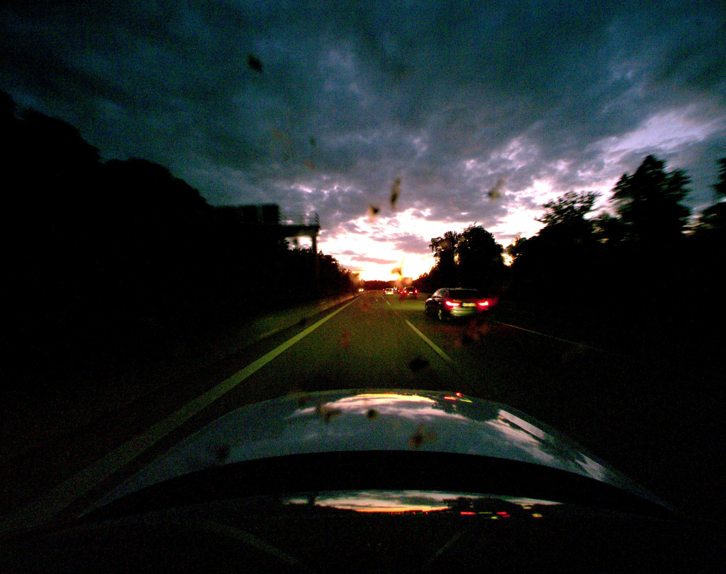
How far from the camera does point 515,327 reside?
9479 millimetres

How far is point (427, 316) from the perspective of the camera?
44.2ft

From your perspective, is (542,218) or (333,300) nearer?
(333,300)

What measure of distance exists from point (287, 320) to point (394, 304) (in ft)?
42.3

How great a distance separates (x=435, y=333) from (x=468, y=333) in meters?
1.06

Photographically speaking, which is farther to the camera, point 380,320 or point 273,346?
point 380,320

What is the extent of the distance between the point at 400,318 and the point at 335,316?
3.46 metres

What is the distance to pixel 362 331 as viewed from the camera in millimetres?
8818

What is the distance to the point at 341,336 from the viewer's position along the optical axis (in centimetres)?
811

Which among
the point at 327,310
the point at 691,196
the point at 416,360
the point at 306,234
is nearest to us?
the point at 416,360

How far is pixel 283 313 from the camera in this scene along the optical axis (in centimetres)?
1056

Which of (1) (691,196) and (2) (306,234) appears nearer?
(2) (306,234)

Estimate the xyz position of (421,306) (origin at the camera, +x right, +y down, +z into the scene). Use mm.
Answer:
(3964, 1537, 20245)

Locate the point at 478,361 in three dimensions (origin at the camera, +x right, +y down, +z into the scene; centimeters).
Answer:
(214, 146, 525)

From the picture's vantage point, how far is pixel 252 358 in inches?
223

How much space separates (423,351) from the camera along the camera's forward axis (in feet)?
20.0

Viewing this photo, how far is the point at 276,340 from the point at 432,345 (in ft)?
13.7

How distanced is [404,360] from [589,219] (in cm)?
8602

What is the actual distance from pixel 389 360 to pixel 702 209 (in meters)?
85.1

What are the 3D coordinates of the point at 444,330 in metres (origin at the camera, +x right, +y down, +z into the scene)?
(2.55, 1.47, 9.07)

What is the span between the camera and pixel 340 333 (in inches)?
341

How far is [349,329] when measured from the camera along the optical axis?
939 centimetres

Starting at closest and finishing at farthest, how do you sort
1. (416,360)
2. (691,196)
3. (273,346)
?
(416,360) < (273,346) < (691,196)
